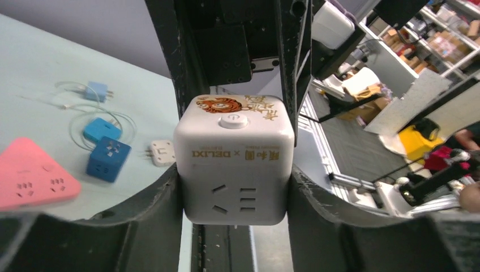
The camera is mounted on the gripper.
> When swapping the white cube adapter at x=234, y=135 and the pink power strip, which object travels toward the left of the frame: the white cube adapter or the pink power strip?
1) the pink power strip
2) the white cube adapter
2) the white cube adapter
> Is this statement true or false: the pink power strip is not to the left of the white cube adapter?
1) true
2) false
2) false
